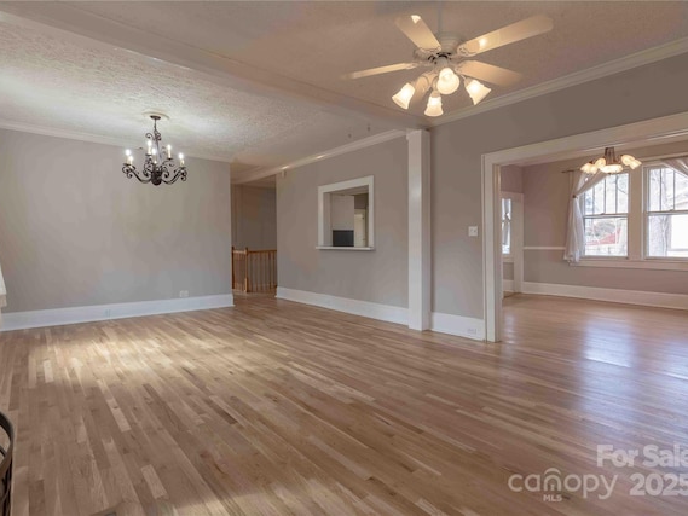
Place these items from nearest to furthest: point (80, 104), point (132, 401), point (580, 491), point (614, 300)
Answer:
1. point (580, 491)
2. point (132, 401)
3. point (80, 104)
4. point (614, 300)

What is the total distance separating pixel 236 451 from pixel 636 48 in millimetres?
4330

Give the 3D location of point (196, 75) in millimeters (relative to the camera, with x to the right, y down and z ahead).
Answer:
(-1277, -1577, 3186)

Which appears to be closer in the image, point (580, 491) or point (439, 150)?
point (580, 491)

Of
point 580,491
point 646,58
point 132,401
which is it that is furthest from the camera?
point 646,58

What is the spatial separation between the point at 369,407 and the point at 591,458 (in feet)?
4.32

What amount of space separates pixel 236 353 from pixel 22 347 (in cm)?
249

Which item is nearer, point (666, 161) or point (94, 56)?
point (94, 56)

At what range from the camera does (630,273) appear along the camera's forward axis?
7.04m

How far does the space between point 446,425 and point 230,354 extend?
243cm

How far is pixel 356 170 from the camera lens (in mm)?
6257

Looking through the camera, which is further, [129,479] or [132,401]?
[132,401]

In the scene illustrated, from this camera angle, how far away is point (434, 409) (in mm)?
2654

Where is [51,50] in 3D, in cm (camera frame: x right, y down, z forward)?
(-243, -173, 303)

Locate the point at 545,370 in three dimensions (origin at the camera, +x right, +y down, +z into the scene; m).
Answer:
(1.85, 1.03, 3.47)

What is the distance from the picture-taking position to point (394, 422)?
8.06 feet

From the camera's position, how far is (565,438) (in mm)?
2265

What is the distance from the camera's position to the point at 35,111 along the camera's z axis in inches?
178

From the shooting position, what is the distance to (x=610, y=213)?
293 inches

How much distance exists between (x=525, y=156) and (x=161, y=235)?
563 centimetres

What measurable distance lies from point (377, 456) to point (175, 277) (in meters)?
5.48

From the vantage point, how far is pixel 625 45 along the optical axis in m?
3.13

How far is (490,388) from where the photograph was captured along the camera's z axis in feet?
9.96
